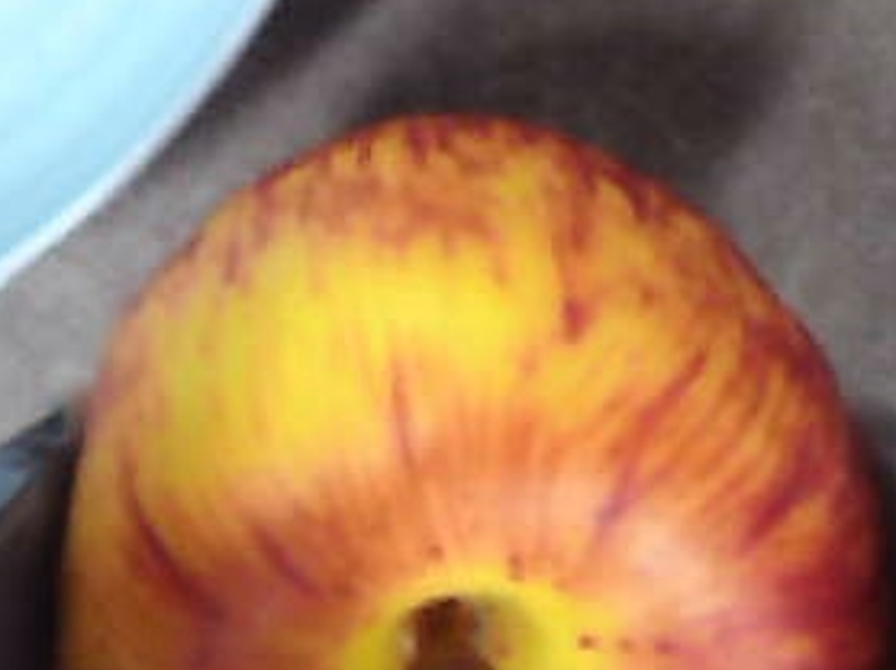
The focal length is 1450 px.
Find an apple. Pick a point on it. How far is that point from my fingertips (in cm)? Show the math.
Where the fingertips would meet: pixel (472, 440), depth: about 13.4 cm
Apple: pixel (472, 510), depth: about 9.6 cm
Ahead = object depth - fingertip depth = 9.6 - 13.4 = -3.8 cm
Right of the fingertips: about 0.0 cm
Down from the fingertips: about -0.3 cm
Total distance = sqrt(ahead^2 + right^2 + down^2) = sqrt((-3.8)^2 + 0.0^2 + (-0.3)^2) = 3.8 cm
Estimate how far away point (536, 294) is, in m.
0.100
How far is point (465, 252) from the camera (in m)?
0.101
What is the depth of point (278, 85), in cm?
16.0
